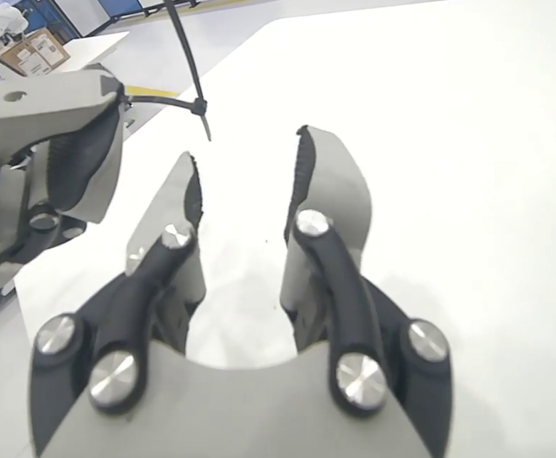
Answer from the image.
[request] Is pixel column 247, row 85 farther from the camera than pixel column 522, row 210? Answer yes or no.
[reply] yes
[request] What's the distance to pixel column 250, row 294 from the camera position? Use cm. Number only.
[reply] 25.3
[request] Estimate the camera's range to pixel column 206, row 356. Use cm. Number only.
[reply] 24.1
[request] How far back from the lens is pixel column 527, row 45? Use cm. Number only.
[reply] 27.5
